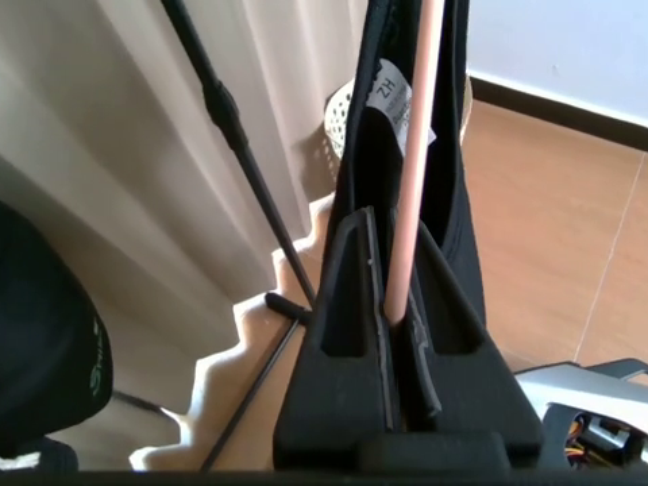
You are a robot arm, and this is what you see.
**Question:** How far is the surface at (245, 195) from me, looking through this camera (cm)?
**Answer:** 93.6 centimetres or so.

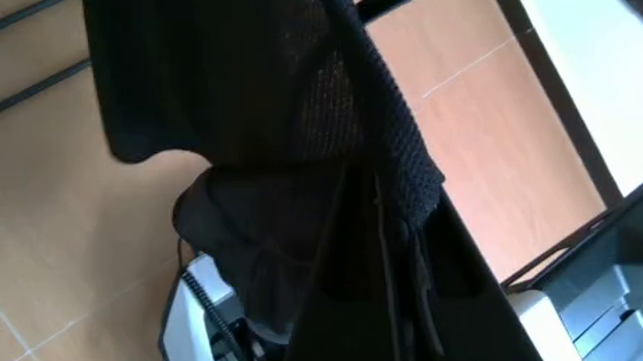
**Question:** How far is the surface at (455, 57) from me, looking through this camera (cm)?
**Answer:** 139.8 centimetres or so.

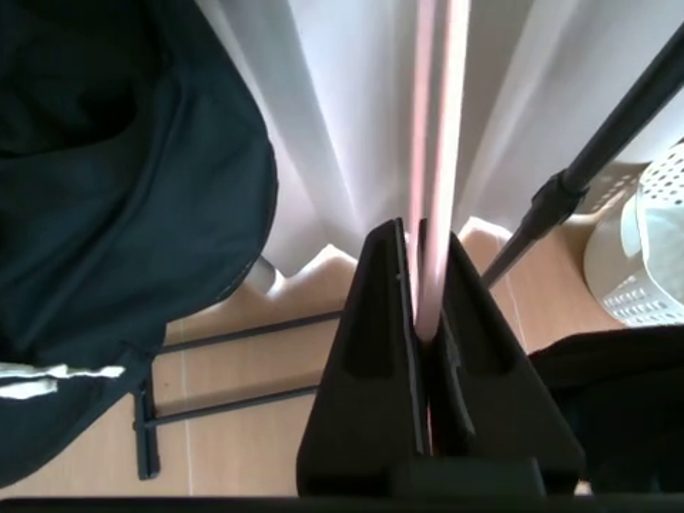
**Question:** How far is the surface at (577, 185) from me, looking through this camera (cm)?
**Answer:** 31.2 centimetres or so.

